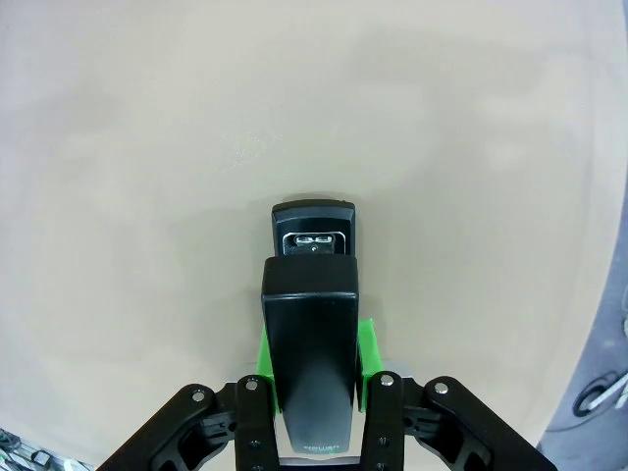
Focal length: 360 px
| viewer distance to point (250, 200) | 14.8 centimetres |
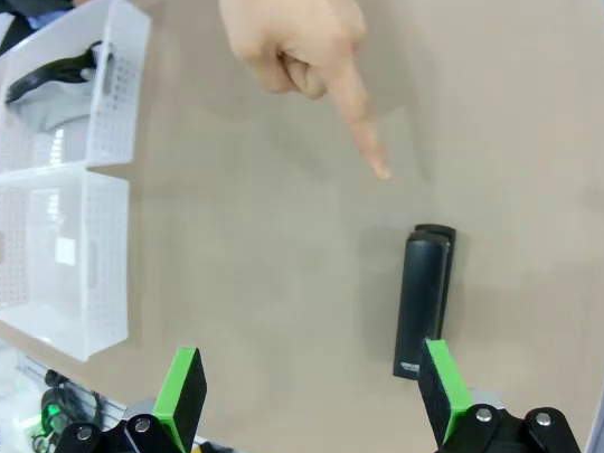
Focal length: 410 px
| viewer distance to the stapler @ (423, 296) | 27.0 centimetres |
